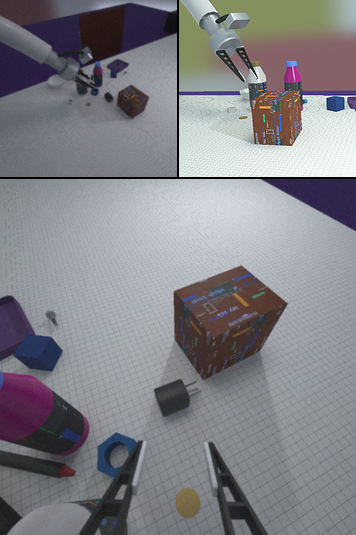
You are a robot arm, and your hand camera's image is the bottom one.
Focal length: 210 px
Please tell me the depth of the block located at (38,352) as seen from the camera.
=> 26.0 centimeters.
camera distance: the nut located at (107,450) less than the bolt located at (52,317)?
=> Yes.
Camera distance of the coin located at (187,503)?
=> 20.4 centimeters.
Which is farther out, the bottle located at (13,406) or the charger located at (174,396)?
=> The charger.
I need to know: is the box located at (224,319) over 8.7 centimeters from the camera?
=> Yes.
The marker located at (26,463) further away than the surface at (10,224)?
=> No.
